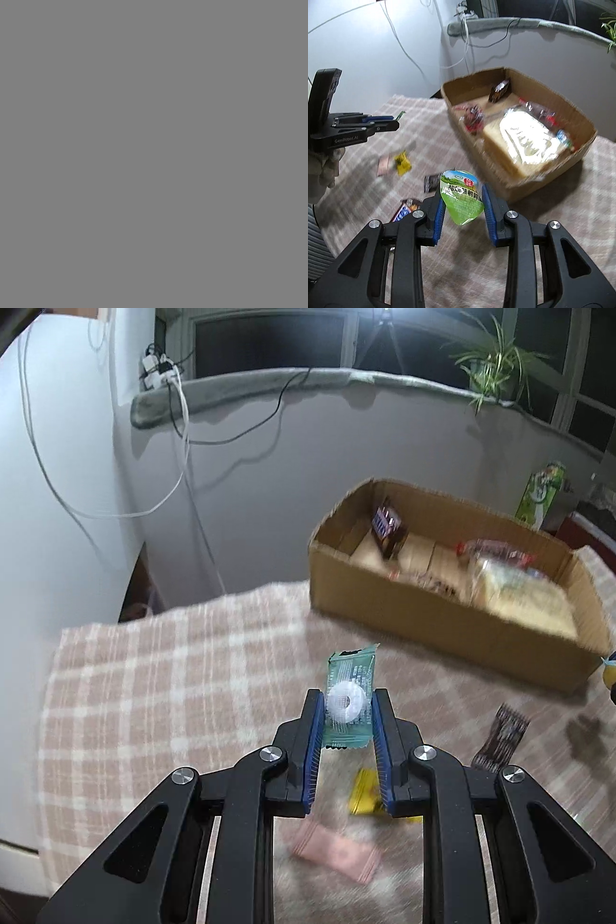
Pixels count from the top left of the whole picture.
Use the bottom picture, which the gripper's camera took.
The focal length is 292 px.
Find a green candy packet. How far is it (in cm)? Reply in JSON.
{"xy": [350, 694], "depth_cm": 12.2}
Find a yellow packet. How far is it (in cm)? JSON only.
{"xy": [364, 791], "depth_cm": 14.8}
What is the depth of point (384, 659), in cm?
21.8
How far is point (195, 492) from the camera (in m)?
0.507
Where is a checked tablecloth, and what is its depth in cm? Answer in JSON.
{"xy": [163, 668], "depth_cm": 19.3}
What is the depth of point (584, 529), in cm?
62.0
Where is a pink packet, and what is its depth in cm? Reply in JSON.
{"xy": [336, 853], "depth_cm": 12.5}
